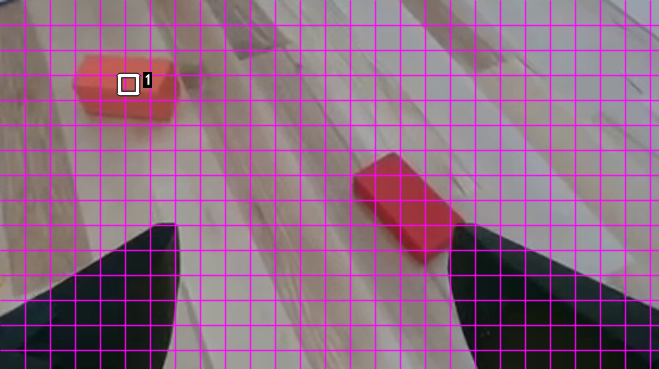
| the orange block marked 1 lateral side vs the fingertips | left |
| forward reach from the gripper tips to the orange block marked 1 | 25.9 centimeters |
